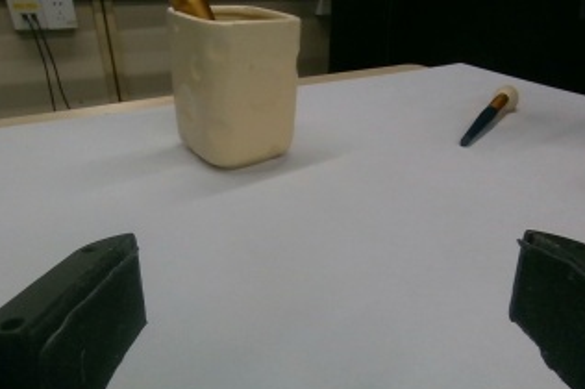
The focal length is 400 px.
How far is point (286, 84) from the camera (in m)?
0.307
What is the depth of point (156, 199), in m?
0.280
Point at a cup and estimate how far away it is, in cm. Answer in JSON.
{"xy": [236, 84], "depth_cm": 28.0}
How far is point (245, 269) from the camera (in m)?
0.224
